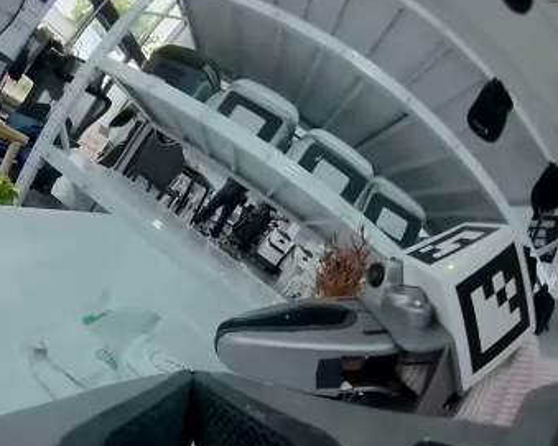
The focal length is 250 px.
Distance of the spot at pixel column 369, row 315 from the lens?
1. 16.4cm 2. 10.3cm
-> 1
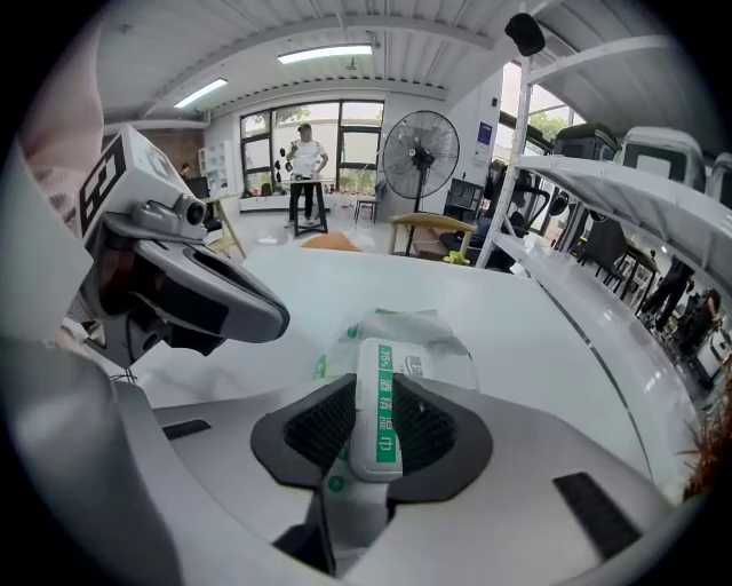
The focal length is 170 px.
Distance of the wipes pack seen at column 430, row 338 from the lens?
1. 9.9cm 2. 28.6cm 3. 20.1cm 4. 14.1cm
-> 4
